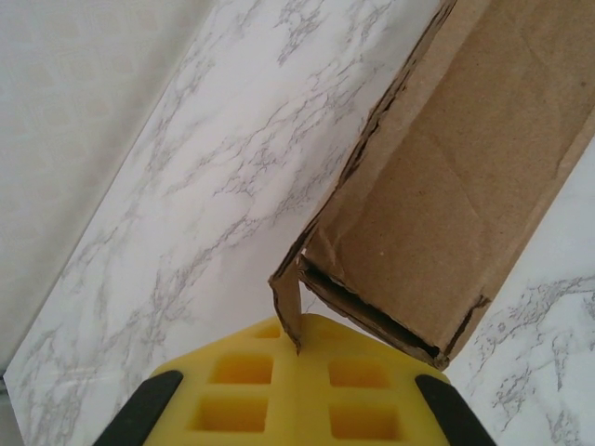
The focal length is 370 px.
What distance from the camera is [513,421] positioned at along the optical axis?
0.209 meters

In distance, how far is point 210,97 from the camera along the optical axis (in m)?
0.430

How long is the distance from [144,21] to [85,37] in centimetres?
7.4

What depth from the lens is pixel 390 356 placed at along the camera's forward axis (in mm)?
70

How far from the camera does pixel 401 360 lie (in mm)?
68

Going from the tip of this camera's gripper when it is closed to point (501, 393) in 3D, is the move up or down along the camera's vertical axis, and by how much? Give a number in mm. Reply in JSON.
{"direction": "down", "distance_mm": 73}

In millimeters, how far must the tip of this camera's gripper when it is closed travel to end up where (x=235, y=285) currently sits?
253

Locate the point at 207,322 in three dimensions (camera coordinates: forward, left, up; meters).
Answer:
(0.346, 0.084, -0.097)

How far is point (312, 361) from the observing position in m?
0.068

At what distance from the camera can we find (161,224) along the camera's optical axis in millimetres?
418

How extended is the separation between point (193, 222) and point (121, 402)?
204 mm

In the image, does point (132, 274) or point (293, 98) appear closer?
point (293, 98)

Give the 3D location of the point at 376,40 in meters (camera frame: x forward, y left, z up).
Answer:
(0.327, -0.073, 0.164)

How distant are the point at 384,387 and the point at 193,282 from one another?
33.0cm

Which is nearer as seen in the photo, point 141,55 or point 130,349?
point 130,349

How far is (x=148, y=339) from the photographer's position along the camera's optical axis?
0.382m

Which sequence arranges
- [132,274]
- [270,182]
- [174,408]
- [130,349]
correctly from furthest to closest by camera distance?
[132,274]
[130,349]
[270,182]
[174,408]

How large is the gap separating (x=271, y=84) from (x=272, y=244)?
0.174 meters

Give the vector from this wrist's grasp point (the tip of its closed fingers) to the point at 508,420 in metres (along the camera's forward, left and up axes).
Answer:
(0.115, -0.123, -0.087)

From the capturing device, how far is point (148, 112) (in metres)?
0.500

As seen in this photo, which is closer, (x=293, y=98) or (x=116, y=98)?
(x=293, y=98)

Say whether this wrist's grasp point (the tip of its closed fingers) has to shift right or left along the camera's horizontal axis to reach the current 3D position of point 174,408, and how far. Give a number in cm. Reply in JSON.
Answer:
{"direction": "left", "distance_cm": 1.9}

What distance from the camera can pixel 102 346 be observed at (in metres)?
0.419

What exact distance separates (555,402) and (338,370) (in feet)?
0.663

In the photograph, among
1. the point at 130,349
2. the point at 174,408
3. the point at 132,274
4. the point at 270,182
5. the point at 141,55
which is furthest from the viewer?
the point at 141,55

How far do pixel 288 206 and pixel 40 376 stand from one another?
16.28 inches

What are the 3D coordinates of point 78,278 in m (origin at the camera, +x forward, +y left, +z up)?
(0.479, 0.289, -0.075)
